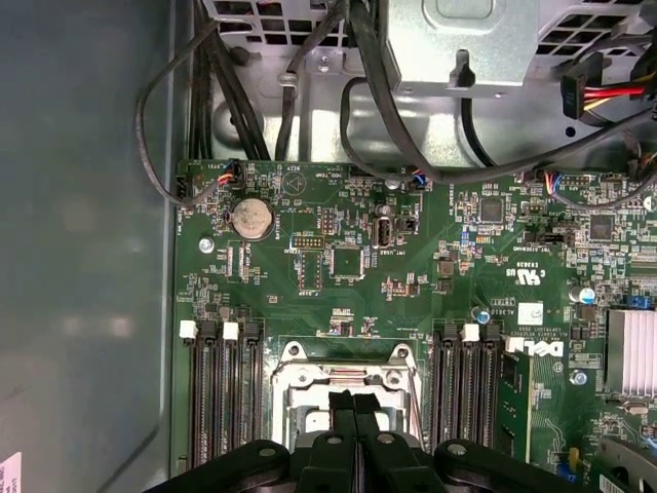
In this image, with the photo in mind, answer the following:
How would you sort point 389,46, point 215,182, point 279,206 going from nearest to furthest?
1. point 389,46
2. point 215,182
3. point 279,206

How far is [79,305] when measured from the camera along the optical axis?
0.437ft

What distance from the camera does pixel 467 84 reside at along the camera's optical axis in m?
0.131

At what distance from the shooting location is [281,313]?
0.209 meters

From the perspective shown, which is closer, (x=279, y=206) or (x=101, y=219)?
(x=101, y=219)

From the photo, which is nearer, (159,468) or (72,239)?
(72,239)

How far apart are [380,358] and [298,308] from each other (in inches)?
1.96

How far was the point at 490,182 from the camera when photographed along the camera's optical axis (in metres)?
0.210

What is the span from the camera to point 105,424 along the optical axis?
150mm

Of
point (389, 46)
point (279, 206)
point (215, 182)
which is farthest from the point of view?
point (279, 206)

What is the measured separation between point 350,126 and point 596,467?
0.674ft

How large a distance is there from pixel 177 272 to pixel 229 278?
2.7cm

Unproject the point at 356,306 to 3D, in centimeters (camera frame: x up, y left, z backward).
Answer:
(-2.8, -1.4, -20.9)

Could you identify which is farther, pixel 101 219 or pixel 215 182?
pixel 215 182

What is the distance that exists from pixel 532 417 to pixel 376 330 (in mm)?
94

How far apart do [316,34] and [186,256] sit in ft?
0.417

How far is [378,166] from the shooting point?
8.22 inches

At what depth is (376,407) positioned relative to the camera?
0.136 meters

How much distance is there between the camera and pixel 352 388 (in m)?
0.203

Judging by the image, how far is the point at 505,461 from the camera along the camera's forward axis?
0.324 ft

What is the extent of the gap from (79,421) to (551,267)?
21.9 cm

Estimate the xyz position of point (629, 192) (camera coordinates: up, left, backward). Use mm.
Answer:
(31, -158, -210)

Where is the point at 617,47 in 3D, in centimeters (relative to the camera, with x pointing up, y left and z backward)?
(10.4, -14.7, -20.4)
